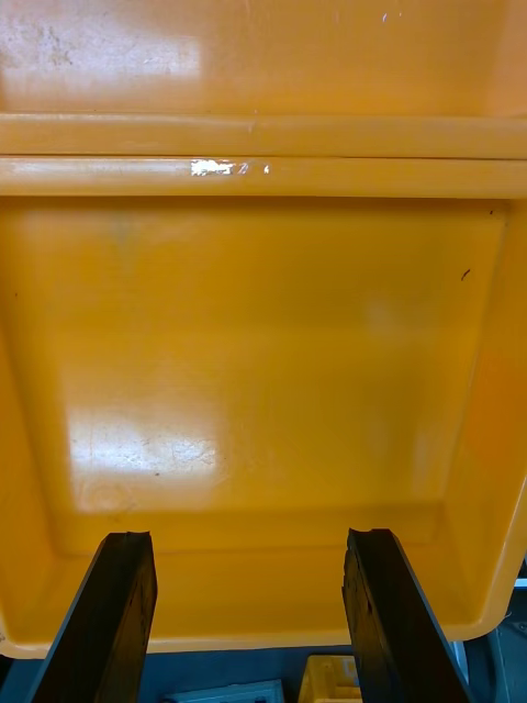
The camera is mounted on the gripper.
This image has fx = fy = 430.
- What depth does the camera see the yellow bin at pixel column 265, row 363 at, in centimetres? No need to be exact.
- Its depth is about 28 centimetres.
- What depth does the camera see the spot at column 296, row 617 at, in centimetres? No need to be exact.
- Its depth is about 29 centimetres.
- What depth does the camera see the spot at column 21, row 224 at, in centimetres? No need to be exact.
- Its depth is about 24 centimetres.
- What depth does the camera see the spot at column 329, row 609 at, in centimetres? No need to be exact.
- Its depth is about 30 centimetres.
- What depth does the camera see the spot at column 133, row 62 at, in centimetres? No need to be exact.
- Its depth is about 21 centimetres.
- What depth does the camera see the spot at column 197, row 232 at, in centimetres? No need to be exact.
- Its depth is about 24 centimetres.
